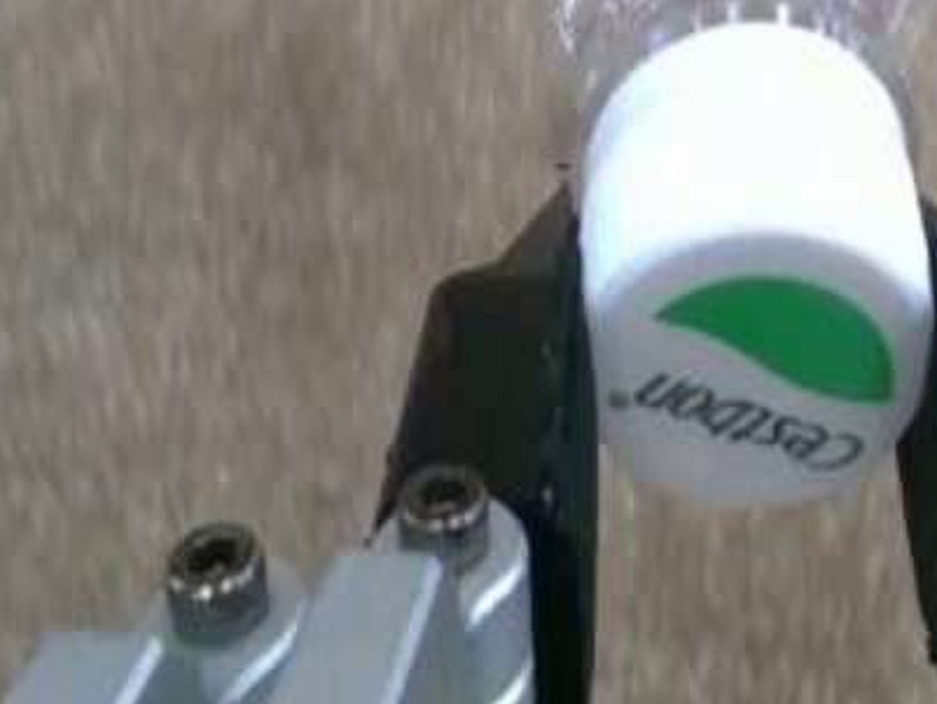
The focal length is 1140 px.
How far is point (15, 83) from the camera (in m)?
0.23
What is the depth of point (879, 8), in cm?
11.9
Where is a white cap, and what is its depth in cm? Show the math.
Pixel: (753, 256)
Endpoints: (585, 280), (925, 246)
Size in pixels = √((925 − 585)² + (280 − 246)²) = 342 px
True size ≈ 3.1 cm
Distance from the camera = focal length × true size / size in pixels = 1140 × 3.1 / 342 = 10.3 cm
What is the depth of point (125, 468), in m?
0.19
